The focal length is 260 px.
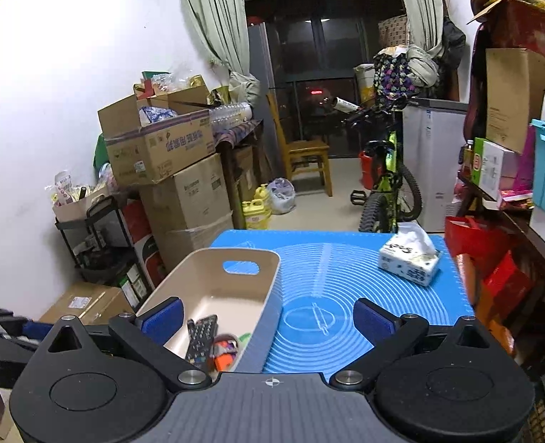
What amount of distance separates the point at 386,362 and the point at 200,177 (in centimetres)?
125.1

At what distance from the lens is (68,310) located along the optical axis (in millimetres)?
936

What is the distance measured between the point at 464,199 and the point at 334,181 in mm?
1551

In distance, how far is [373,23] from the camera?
7.729ft

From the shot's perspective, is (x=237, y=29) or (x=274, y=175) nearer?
(x=237, y=29)

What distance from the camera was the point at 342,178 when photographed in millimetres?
2635

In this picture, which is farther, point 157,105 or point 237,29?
point 237,29

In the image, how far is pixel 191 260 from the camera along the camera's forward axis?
543 millimetres

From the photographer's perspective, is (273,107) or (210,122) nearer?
(210,122)

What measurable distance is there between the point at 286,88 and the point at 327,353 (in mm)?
3096

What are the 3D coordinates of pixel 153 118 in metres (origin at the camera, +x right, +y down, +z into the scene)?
(-0.519, -0.461, 1.037)

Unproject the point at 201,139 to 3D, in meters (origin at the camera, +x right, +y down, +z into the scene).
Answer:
(-0.345, -0.401, 1.231)

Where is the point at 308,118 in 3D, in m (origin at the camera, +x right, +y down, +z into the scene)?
(0.447, -1.285, 3.133)

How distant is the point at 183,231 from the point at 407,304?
0.990 metres

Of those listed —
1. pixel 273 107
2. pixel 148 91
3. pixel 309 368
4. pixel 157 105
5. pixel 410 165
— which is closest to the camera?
pixel 309 368

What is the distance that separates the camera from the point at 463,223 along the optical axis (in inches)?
42.79

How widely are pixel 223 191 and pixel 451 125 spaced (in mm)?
1351

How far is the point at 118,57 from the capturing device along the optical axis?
1388 millimetres

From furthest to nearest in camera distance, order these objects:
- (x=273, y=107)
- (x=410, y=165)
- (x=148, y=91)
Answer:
1. (x=273, y=107)
2. (x=410, y=165)
3. (x=148, y=91)

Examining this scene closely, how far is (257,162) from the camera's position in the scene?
2.072m

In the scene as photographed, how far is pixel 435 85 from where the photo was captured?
1593 mm

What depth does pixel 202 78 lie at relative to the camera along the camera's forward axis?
1.834m

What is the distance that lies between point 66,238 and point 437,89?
271.7 centimetres
